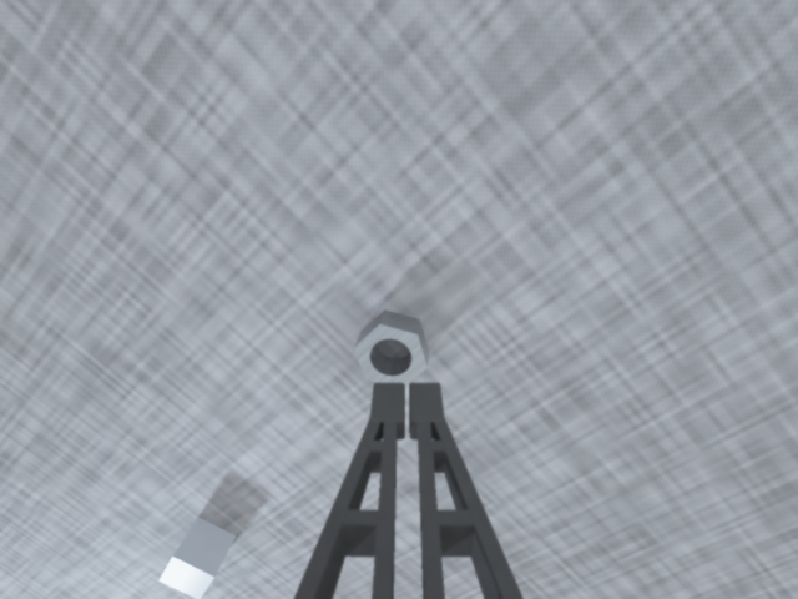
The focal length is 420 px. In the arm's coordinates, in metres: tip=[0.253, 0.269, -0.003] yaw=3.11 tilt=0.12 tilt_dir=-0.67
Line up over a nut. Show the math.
Nut: at (387, 365)
Spot straight below the gripper: (419, 312)
Offset right in the picture ≈ -0.013 m
Offset up in the picture ≈ -0.021 m
Picture right, in the arm's axes = (cos(yaw), sin(yaw)) = (cos(3.11), sin(3.11)) = (-1.000, 0.032)
Picture up, in the arm's axes = (-sin(yaw), cos(yaw)) = (-0.032, -1.000)
Move = offset right × picture right + offset up × picture up = -0.013 × (-1.000, 0.032) + (-0.021) × (-0.032, -1.000) = (0.014, 0.021) m
New position = tip + move = (0.253, 0.269) + (0.014, 0.021) = (0.267, 0.290) m
Distance to move = √(0.014² + 0.021²) = 0.025 m
Already lined up (within 0.02 m)? 0.025 ≥ 0.02, so no
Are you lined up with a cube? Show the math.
Cube: at (197, 558)
Spot straight below the gripper: (419, 312)
Offset right in the picture ≈ -0.112 m
Offset up in the picture ≈ -0.133 m
Picture right, in the arm's axes = (cos(yaw), sin(yaw)) = (cos(3.11), sin(3.11)) = (-1.000, 0.032)
Picture up, in the arm's axes = (-sin(yaw), cos(yaw)) = (-0.032, -1.000)
Move = offset right × picture right + offset up × picture up = -0.112 × (-1.000, 0.032) + (-0.133) × (-0.032, -1.000) = (0.116, 0.129) m
New position = tip + move = (0.253, 0.269) + (0.116, 0.129) = (0.369, 0.398) m
Distance to move = √(0.116² + 0.129²) = 0.173 m
Lined up (within 0.02 m)? 0.173 ≥ 0.02, so no
